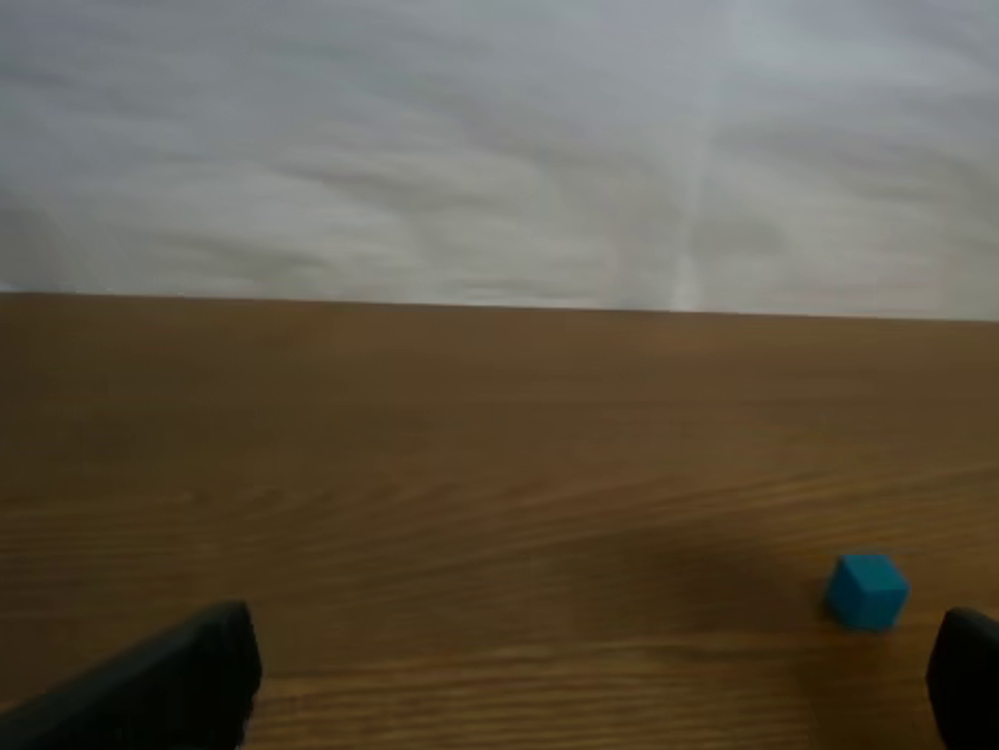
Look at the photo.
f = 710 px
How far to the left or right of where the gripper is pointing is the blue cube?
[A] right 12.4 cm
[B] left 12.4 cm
[A] right 12.4 cm
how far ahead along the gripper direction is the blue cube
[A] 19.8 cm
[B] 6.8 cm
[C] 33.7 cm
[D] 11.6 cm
[A] 19.8 cm
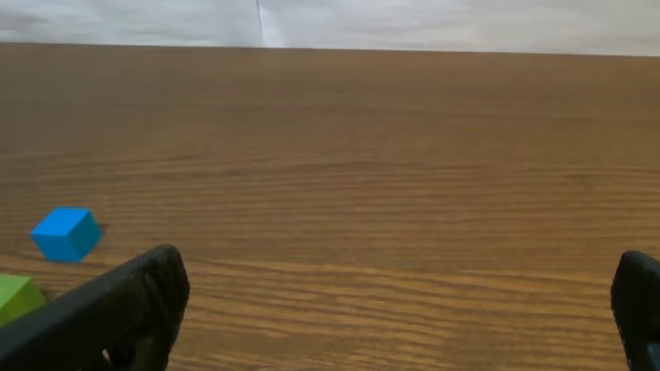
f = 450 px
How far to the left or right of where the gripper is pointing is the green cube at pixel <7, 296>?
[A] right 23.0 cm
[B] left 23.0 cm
[B] left 23.0 cm
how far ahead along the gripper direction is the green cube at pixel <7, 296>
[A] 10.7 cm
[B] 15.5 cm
[A] 10.7 cm
